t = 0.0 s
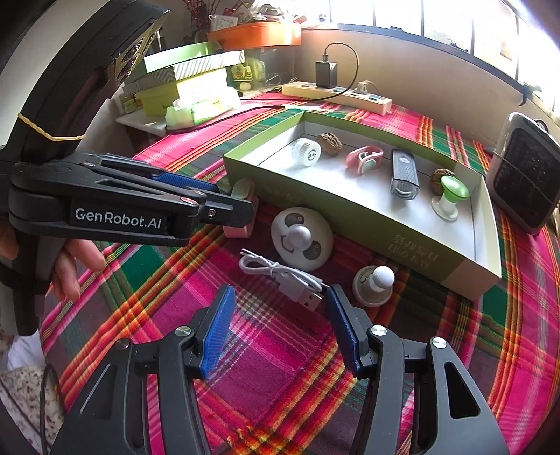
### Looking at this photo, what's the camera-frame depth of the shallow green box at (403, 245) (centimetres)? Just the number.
12.3

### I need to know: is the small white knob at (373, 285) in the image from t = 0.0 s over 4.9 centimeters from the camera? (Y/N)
Y

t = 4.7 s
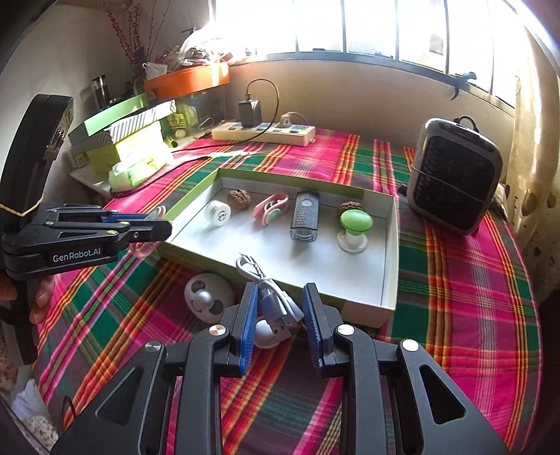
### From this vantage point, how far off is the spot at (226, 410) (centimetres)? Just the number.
11.4

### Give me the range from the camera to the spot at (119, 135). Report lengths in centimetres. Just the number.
33.8

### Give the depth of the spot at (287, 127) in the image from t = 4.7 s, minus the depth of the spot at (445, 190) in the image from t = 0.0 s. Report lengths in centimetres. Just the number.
29.1

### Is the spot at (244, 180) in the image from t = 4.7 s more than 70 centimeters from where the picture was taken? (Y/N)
N

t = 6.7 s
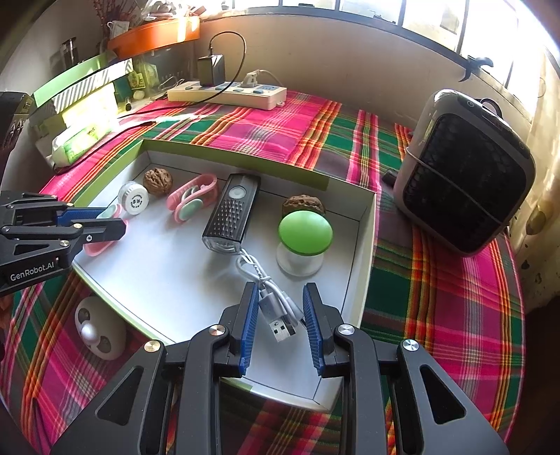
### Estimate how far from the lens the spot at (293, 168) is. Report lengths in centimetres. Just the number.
15.9

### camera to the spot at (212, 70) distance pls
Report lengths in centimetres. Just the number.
30.5

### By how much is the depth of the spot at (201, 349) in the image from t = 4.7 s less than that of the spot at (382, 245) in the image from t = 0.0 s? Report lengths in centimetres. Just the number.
7.1

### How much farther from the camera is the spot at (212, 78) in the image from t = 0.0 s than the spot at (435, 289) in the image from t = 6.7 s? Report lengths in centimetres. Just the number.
26.3

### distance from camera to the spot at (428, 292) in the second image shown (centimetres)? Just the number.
16.7

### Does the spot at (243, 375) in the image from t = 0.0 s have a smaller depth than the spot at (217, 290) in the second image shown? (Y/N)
Y

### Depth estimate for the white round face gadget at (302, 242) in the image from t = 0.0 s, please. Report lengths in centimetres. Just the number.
13.1

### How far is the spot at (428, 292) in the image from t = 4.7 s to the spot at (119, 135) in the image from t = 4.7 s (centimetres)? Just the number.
58.9

